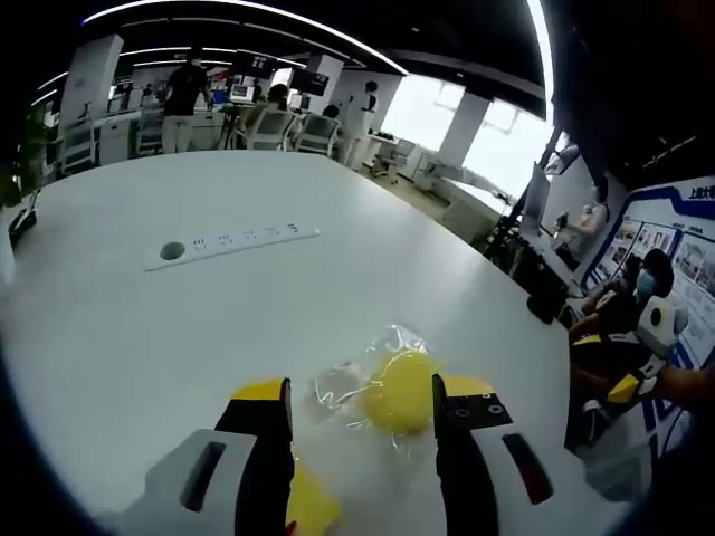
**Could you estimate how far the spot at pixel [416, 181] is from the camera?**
Roughly 451.0 cm.

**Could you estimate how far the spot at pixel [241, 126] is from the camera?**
Roughly 197.2 cm.

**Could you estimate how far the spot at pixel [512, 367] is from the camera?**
Roughly 29.8 cm.

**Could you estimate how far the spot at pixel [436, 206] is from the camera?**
Roughly 407.7 cm.

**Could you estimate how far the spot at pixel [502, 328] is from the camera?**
Roughly 37.4 cm.

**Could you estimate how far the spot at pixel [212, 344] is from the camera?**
Roughly 18.7 cm.

